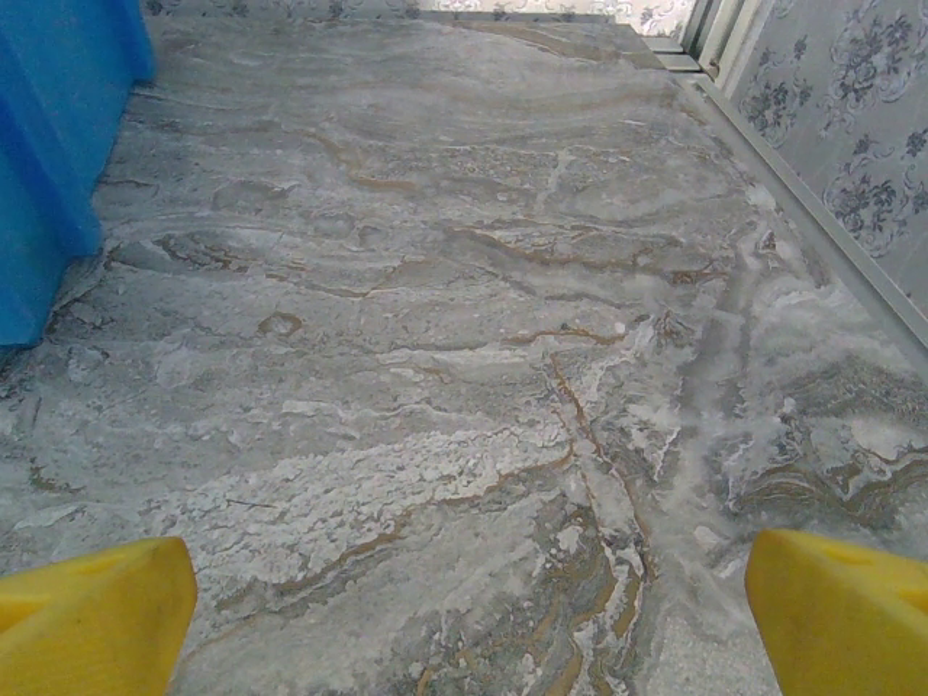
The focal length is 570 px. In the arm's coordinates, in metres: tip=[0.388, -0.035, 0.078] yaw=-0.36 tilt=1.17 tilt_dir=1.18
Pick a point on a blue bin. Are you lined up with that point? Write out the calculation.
Blue bin: pixel (73, 54)
Spot straight below the gripper: (454, 656)
Error right in the picture ≈ -0.153 m
Error up in the picture ≈ 0.199 m
Picture right, in the arm's axes = (cos(yaw), sin(yaw)) = (cos(-0.36), sin(-0.36)) = (0.936, -0.352)
Picture up, in the arm's axes = (-sin(yaw), cos(yaw)) = (0.352, 0.936)
Move = error right × picture right + error up × picture up = -0.153 × (0.936, -0.352) + 0.199 × (0.352, 0.936) = (-0.073, 0.240) m
Goal = tip + move = (0.388, -0.035) + (-0.073, 0.240) = (0.315, 0.205) m
Length of the move = √((-0.073)² + 0.240²) = 0.251 m
Lined up (within 0.02 m)? 0.251 ≥ 0.02, so no
